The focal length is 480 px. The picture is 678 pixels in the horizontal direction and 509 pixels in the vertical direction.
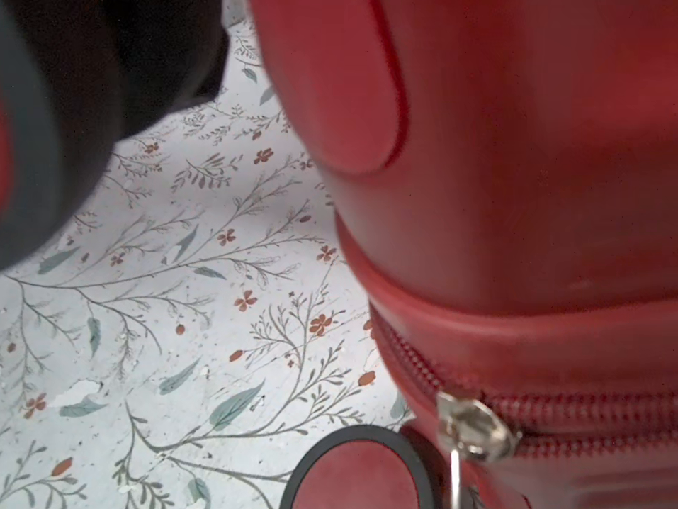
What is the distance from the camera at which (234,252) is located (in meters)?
0.346

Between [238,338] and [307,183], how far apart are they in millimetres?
120

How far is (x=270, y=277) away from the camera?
1.034 ft

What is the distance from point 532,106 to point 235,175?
372 mm

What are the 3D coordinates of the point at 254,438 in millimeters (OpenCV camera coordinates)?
(-39, 85, 247)

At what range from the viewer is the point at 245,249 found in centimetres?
34.3

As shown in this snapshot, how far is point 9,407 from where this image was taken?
1.107 ft

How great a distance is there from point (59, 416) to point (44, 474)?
3.2 cm

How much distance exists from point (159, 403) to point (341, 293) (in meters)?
0.114

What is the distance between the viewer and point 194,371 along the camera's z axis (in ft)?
0.959

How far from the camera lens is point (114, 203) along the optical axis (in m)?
0.448

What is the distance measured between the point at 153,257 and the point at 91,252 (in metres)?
0.066

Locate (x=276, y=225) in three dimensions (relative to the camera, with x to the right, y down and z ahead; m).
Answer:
(-0.038, -0.017, 0.346)

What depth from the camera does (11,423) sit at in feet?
1.076

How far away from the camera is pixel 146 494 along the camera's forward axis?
0.255 m

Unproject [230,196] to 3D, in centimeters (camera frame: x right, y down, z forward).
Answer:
(-7.5, -3.9, 39.1)

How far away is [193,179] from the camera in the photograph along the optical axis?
426 millimetres
